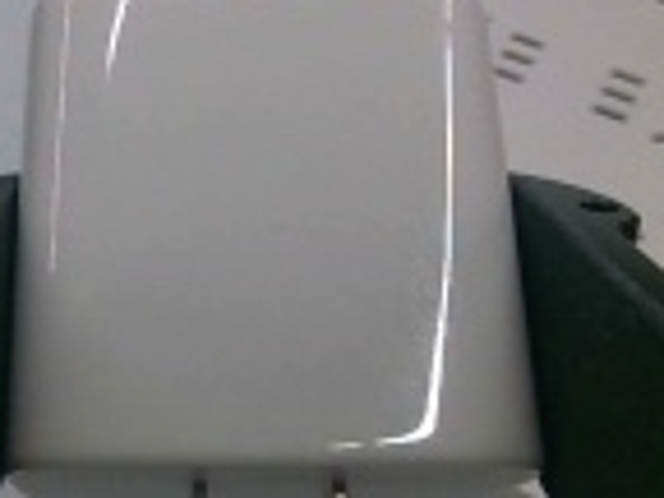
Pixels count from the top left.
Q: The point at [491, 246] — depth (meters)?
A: 0.091 meters
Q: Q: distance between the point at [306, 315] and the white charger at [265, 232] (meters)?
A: 0.008 meters
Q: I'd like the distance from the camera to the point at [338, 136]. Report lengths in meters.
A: 0.093 meters
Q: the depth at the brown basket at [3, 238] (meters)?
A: no brown basket in view
